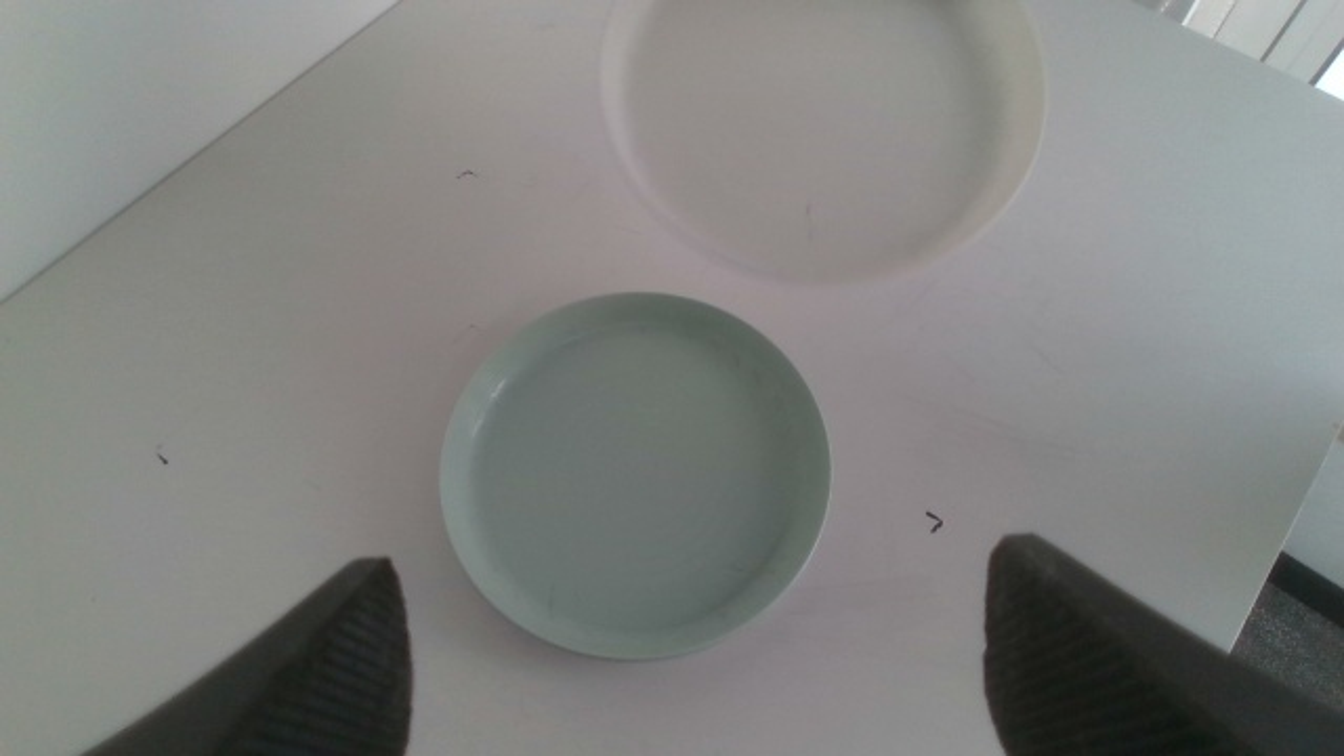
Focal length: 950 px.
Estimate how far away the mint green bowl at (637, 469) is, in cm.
46.5
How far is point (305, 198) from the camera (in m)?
0.585
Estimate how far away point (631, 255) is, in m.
0.559
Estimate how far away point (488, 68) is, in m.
0.643
